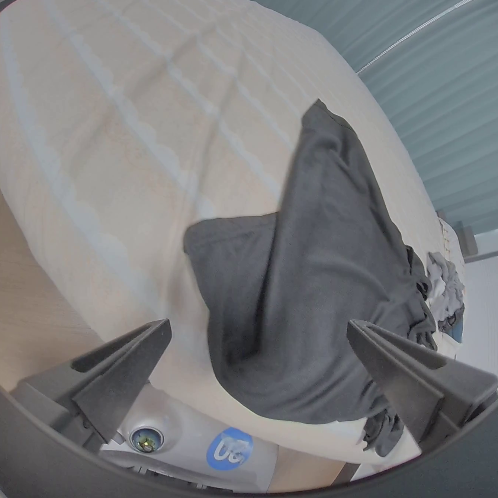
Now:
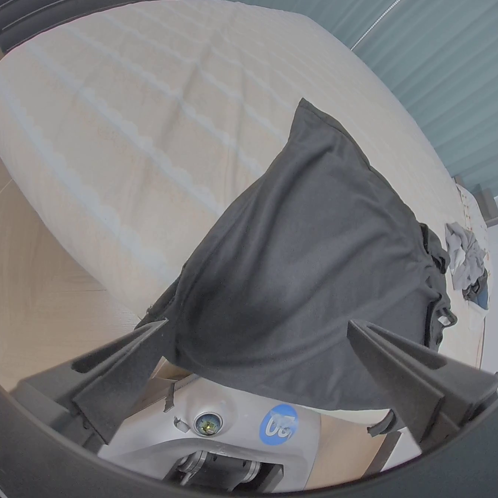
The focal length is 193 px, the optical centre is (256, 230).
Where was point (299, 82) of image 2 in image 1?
[300, 80]
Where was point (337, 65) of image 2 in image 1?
[340, 79]
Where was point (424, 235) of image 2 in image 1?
[409, 259]
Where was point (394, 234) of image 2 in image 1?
[381, 250]
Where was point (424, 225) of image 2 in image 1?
[410, 249]
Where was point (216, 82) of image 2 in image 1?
[213, 55]
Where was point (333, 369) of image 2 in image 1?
[300, 400]
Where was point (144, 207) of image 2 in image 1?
[90, 156]
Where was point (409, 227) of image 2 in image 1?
[395, 245]
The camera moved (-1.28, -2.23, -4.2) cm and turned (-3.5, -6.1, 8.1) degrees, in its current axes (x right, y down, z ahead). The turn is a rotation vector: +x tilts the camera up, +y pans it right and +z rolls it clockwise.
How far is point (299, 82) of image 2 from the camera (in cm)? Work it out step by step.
Same point in image 1: (300, 80)
Lens distortion: too large to triangulate
Depth ≈ 33.1 cm
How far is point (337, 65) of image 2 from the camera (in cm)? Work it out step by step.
Same point in image 1: (340, 79)
Lens distortion: too large to triangulate
Depth ≈ 50.7 cm
